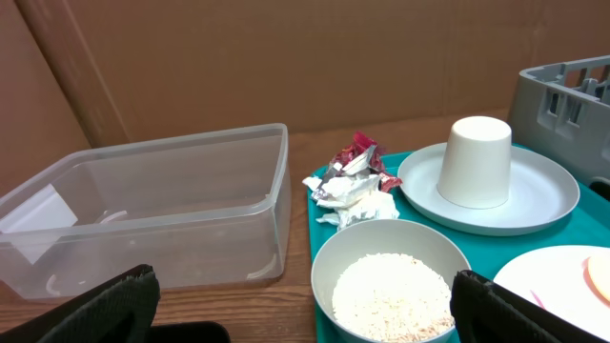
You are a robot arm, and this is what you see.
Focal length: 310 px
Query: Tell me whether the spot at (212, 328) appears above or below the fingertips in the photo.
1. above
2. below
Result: 2
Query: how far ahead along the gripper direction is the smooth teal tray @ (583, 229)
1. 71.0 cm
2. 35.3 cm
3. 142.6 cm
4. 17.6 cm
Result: 4
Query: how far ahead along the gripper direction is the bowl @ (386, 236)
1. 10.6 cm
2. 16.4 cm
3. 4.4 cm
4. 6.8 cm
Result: 2
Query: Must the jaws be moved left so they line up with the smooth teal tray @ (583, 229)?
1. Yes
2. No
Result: 2
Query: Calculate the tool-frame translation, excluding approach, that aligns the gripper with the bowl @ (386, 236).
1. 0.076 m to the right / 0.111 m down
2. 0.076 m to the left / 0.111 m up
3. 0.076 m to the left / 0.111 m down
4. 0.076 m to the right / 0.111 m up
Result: 1
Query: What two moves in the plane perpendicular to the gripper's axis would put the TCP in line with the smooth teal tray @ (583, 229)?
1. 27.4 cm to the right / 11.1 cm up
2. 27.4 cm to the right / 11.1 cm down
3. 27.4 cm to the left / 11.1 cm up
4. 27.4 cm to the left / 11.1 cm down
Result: 2
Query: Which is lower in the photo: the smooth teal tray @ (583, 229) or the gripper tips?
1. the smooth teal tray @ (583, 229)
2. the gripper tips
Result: 2
